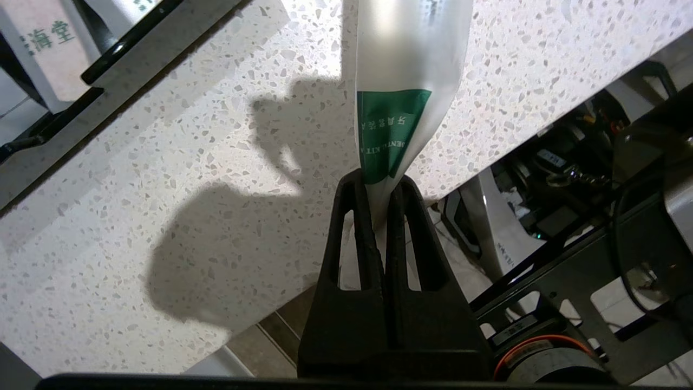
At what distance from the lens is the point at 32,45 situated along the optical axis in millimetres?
168

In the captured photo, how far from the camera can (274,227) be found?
0.21 metres

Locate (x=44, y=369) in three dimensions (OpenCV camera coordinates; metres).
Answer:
(-0.202, 0.113, 0.235)

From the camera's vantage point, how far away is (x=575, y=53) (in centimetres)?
18.6

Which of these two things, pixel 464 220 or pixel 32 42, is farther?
pixel 464 220

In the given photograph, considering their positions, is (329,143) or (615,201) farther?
(615,201)

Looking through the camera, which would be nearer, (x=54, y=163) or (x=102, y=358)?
(x=54, y=163)

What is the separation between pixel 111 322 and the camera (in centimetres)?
22.6

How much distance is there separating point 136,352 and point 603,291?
1.208 ft

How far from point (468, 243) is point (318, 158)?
822mm

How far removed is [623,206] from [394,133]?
0.28 metres

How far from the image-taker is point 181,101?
19.1cm

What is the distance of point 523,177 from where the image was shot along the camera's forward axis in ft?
2.91

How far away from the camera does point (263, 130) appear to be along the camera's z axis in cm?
19.6

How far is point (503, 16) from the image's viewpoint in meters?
0.18

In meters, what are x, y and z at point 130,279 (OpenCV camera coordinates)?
(-0.135, 0.050, 0.219)

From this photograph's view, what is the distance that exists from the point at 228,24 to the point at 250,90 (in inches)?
1.34
